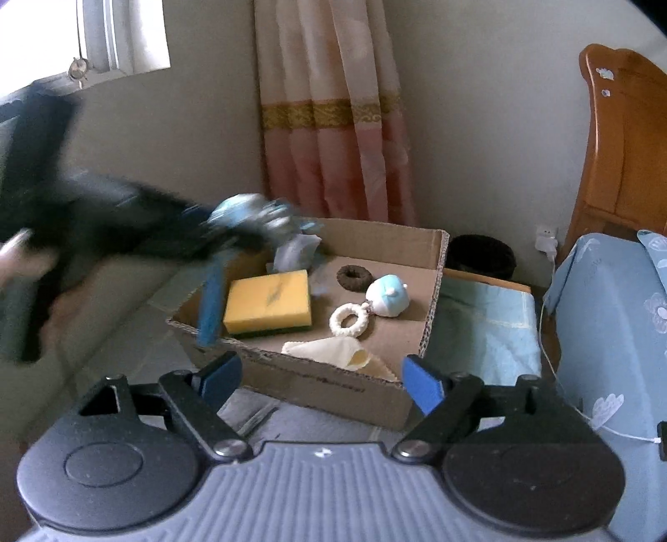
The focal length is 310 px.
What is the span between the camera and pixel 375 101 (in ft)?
2.064

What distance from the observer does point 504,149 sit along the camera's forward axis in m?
0.832

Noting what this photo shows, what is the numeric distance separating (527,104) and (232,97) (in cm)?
88.1

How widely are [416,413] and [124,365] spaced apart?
0.372 meters

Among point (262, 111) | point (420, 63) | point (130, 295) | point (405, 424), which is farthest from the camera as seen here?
point (420, 63)

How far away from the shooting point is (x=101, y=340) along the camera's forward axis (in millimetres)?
394

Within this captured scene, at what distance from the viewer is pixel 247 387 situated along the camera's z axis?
314mm

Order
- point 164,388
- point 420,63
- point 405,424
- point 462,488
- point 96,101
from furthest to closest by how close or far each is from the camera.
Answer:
point 420,63, point 96,101, point 405,424, point 164,388, point 462,488

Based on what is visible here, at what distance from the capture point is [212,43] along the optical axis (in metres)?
0.468

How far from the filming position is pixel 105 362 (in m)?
0.359

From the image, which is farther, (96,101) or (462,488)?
(96,101)

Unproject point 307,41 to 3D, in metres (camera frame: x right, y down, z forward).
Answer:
(-0.032, -0.542, 0.531)

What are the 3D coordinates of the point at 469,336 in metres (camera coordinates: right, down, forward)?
(0.174, 0.059, 0.334)

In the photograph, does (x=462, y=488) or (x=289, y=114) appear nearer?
(x=462, y=488)

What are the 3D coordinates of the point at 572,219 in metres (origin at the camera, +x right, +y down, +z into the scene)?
(0.840, -0.221, 0.773)

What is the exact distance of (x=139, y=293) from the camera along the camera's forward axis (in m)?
0.462

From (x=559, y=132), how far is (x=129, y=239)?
3.758 feet

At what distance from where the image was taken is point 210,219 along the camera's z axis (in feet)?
0.505

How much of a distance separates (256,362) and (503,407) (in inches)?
8.95

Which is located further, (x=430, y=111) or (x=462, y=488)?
(x=430, y=111)

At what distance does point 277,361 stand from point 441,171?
96.6 centimetres

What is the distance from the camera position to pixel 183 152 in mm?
500

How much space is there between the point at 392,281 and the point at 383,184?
0.495 meters
